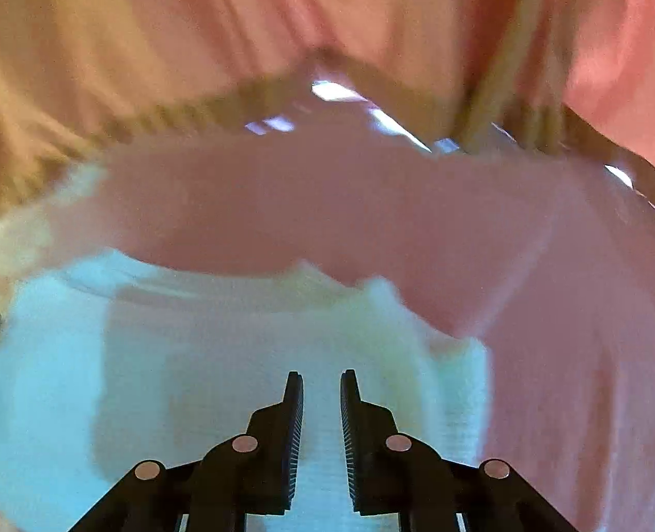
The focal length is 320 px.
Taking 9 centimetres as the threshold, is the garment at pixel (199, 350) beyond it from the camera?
Yes
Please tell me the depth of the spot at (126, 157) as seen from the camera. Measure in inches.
About 16.2 inches
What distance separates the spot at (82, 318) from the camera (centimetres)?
About 22.7 centimetres
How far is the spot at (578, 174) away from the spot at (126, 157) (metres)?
About 0.663 metres
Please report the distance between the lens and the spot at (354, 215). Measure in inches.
About 11.7 inches
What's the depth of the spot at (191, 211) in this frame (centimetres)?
About 31.9 centimetres
